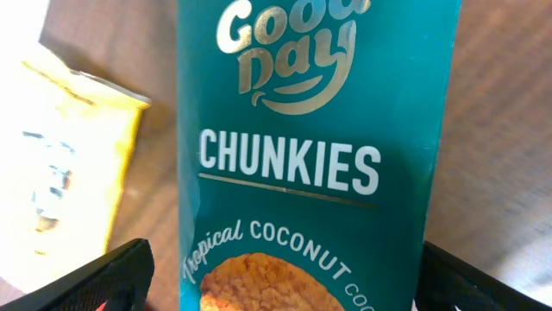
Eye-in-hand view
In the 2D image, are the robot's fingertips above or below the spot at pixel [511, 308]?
above
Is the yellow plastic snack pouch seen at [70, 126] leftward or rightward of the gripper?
left
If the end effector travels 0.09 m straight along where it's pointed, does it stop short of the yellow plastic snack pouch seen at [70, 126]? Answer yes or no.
no
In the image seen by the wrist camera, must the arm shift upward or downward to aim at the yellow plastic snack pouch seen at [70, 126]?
up
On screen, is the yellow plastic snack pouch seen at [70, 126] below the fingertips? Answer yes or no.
no
